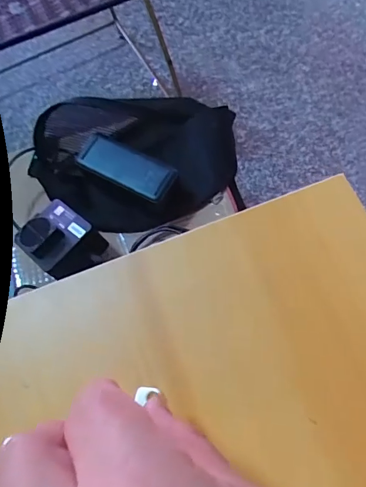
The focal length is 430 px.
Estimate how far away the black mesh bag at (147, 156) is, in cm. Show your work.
Edge pixels: (30, 164), (238, 166)
True span ≈ 27.8 cm
Span in the image = √((238 − 30)² + (166 − 164)²) = 208 px
Distance = focal length × true span / span in the image = 430 × 27.8 / 208 = 57.5 cm
